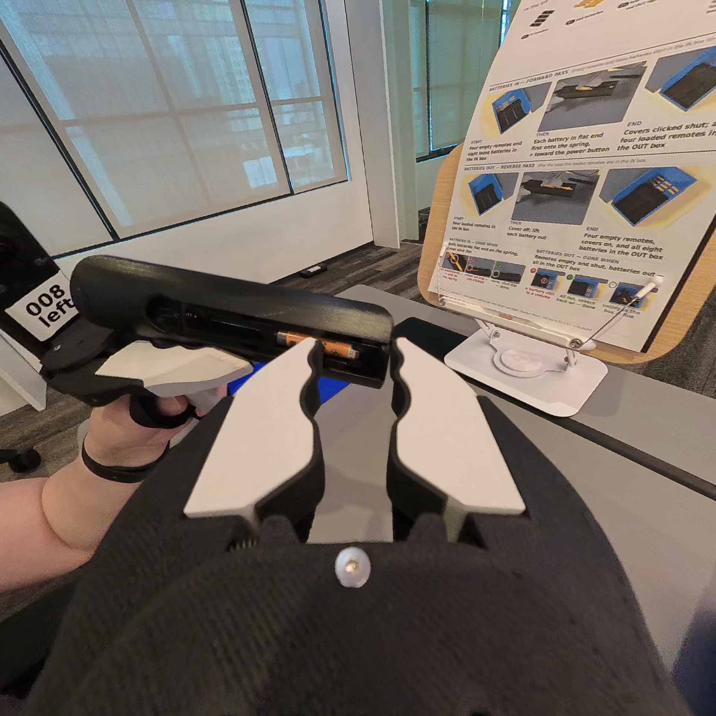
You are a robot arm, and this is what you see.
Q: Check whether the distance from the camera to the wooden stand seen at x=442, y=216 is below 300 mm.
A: No.
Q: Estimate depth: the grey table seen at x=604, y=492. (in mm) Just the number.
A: 349
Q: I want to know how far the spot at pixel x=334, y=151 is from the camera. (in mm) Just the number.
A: 3109
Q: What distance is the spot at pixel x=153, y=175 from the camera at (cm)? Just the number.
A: 227.4
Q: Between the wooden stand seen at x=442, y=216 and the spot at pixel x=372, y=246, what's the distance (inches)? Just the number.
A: 137.2
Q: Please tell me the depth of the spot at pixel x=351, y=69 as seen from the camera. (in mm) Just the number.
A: 2848
